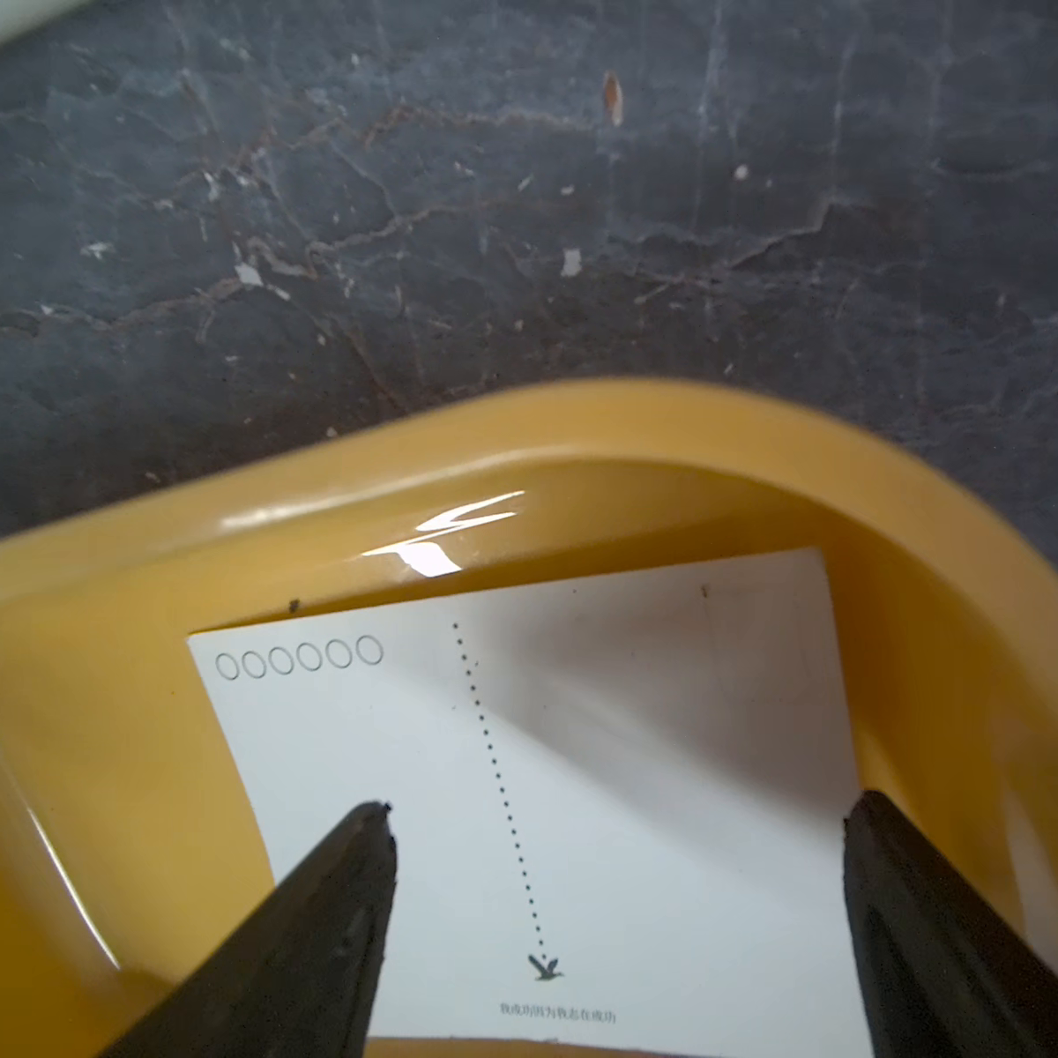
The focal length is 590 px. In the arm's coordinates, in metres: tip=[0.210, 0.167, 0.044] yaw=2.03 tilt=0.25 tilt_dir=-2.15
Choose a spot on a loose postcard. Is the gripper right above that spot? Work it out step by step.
Loose postcard: at (601, 733)
Spot straight below the gripper: (632, 739)
Offset right in the picture ~ -0.006 m
Offset up in the picture ~ 0.001 m
Picture right, in the arm's axes = (cos(yaw), sin(yaw)) = (cos(2.03), sin(2.03)) = (-0.443, 0.896)
Picture up, in the arm's axes = (-sin(yaw), cos(yaw)) = (-0.896, -0.443)
Move = offset right * picture right + offset up * picture up = -0.006 * (-0.443, 0.896) + 0.001 * (-0.896, -0.443) = (0.002, -0.006) m
New position = tip + move = (0.210, 0.167) + (0.002, -0.006) = (0.212, 0.161) m
Distance to move = sqrt(0.002**2 + (-0.006)**2) = 0.006 m
Lined up (within 0.02 m)? 0.006 < 0.02, so yes
